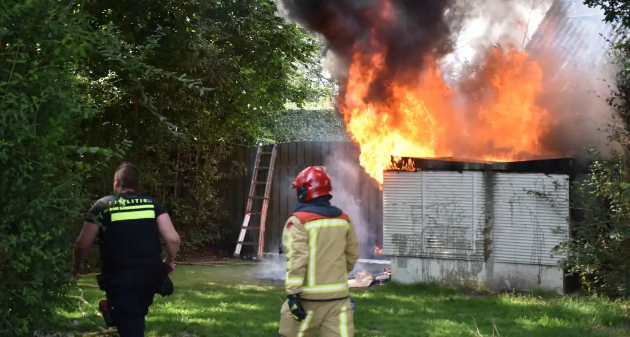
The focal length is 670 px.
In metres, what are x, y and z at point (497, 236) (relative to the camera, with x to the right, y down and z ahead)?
(2.48, 0.91, 9.12)

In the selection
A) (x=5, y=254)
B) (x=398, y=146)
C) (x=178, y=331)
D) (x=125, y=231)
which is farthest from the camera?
(x=398, y=146)

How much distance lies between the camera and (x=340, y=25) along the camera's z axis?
463 inches

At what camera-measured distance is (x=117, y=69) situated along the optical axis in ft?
27.3

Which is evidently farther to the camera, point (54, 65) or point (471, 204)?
point (471, 204)

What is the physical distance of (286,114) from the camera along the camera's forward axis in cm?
2578

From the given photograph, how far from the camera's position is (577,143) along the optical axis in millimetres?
10227

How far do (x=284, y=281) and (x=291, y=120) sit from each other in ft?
59.6

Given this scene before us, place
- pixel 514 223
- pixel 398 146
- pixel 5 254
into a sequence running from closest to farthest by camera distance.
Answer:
pixel 5 254
pixel 514 223
pixel 398 146

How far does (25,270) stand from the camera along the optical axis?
388 cm

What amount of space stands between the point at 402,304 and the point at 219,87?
5.52m

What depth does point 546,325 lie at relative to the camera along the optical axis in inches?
275

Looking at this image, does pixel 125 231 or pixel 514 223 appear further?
pixel 514 223

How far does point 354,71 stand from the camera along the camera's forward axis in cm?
1160

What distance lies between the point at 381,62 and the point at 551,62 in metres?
3.80

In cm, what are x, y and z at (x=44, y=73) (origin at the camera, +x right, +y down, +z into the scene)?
(-164, -57, 407)

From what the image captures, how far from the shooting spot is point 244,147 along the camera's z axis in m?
14.2

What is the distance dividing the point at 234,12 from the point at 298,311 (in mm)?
8555

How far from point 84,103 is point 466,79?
9242mm

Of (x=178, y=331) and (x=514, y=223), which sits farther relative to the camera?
(x=514, y=223)

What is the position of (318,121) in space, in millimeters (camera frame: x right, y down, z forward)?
(149, -2001, 28859)

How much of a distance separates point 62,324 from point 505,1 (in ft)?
42.5

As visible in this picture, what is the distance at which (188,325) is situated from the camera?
685cm
